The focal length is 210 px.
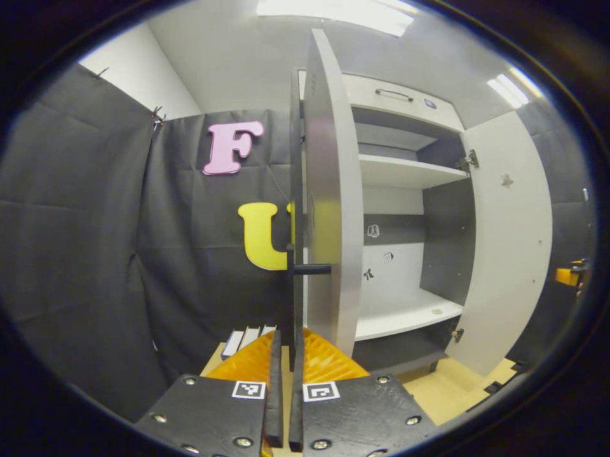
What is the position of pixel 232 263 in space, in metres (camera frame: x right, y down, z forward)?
(-0.153, 0.084, 0.407)

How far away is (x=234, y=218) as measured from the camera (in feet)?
1.273

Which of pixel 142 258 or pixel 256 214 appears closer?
pixel 256 214

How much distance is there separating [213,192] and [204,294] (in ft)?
0.900

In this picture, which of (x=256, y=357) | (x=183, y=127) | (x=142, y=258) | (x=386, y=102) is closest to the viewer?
(x=256, y=357)

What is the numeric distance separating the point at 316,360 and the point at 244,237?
1.099 feet

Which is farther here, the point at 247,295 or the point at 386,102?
the point at 247,295

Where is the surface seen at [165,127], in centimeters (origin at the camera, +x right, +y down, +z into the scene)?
(-37.5, -32.0, 39.4)

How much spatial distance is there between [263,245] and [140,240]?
14.84 inches

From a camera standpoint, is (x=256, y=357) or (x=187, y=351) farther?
(x=187, y=351)

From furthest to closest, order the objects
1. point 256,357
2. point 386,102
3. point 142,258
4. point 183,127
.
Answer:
point 142,258, point 183,127, point 386,102, point 256,357

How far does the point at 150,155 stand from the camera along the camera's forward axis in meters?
0.411

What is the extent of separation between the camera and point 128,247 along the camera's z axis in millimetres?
406

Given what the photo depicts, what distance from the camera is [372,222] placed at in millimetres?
256

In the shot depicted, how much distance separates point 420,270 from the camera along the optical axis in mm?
272

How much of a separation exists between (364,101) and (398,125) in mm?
59

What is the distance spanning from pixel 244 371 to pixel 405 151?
1.132 feet

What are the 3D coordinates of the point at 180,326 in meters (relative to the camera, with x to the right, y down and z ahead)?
(-0.349, 0.320, 0.435)

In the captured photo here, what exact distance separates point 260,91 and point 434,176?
0.921 metres

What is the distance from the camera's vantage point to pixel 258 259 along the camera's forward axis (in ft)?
1.283

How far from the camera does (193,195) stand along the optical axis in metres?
0.394

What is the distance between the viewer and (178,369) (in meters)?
0.426

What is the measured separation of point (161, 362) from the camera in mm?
421
